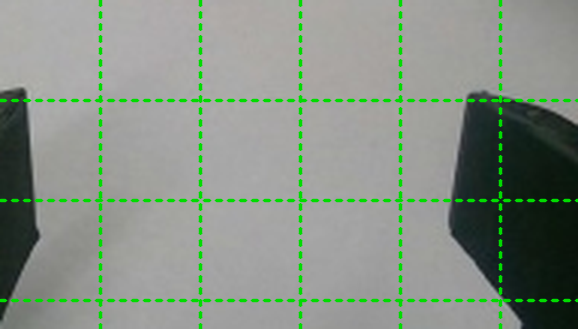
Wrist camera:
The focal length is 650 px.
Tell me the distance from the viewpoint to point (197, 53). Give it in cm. 19.1 cm
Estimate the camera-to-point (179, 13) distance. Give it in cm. 19.4 cm
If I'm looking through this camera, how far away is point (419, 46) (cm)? 25.4 cm
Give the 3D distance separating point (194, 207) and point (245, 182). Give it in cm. 1.9 cm
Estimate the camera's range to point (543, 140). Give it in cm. 9.1 cm
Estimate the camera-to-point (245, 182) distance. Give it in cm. 18.1 cm
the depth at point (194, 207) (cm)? 16.8 cm
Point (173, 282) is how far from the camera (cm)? 15.6 cm
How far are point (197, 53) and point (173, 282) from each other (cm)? 7.1 cm
